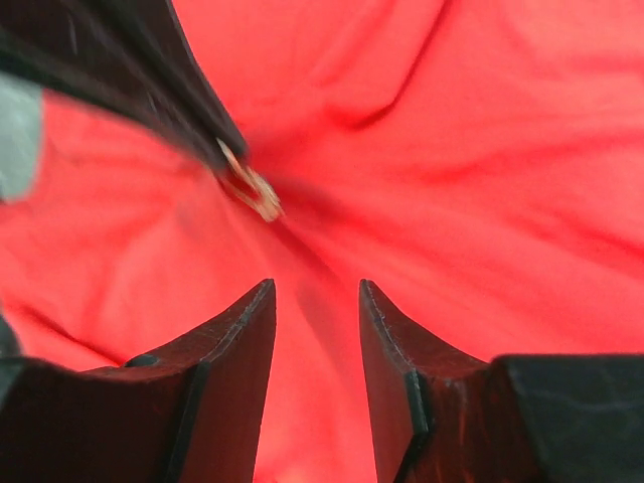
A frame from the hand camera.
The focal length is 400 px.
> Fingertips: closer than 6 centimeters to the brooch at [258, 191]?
Yes
